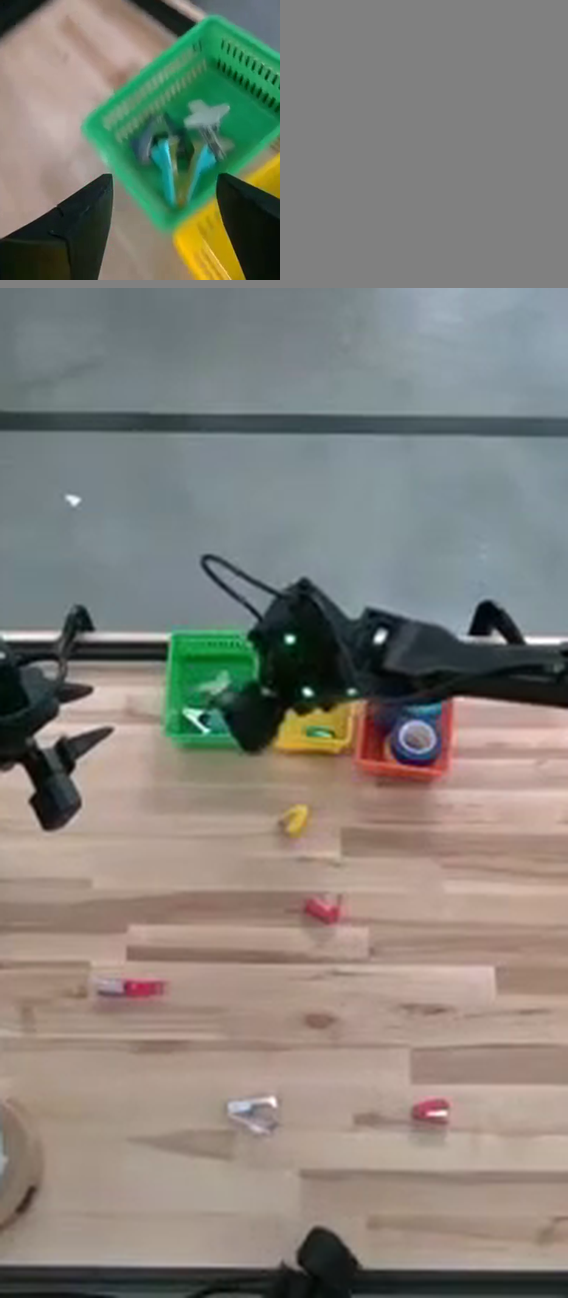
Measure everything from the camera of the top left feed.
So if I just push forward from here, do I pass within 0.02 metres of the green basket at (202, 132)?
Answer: No.
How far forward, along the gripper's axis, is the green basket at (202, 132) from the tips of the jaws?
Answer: 11.1 centimetres.
